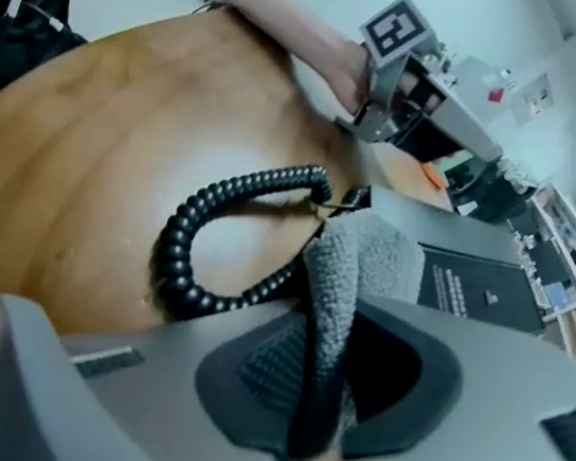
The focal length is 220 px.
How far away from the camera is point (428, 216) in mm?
160

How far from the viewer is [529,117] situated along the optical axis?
1308 mm

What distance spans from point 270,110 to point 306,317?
0.16m

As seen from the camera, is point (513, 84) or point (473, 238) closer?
point (473, 238)

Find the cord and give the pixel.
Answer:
[177, 238]

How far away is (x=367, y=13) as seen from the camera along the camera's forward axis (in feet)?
4.31

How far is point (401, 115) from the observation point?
184 millimetres

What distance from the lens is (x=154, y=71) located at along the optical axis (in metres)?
0.11

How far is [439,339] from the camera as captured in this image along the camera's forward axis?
0.204 ft

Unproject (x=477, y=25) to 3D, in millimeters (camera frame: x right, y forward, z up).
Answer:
(1743, 951, 1900)

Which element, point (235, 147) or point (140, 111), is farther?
point (235, 147)

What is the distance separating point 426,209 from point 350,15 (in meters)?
2.40

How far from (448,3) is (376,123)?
2.45 meters

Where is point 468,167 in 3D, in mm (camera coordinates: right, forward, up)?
(1994, 1808, 619)

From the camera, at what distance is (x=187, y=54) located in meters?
0.13

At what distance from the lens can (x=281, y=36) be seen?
0.19m

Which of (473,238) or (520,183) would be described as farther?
(520,183)

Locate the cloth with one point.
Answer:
[359, 261]

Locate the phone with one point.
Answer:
[488, 287]

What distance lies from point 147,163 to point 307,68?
9.92 inches
